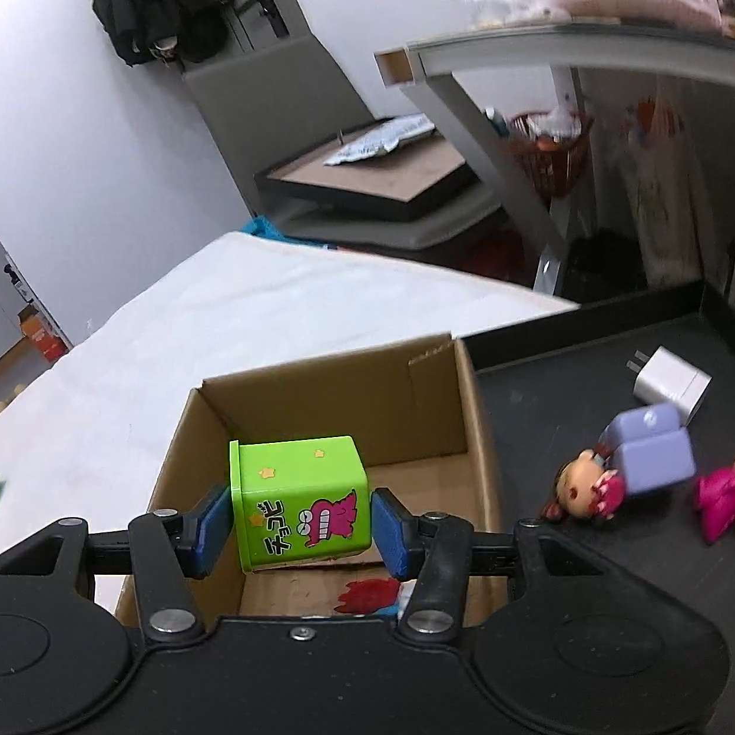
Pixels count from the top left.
Input: To move the white charger at pixel (667, 378) toward the middle of the image, do I slide it right or left?
Output: left
Input: Of right or left, which half of the picture contains the white charger at pixel (667, 378)?
Output: right
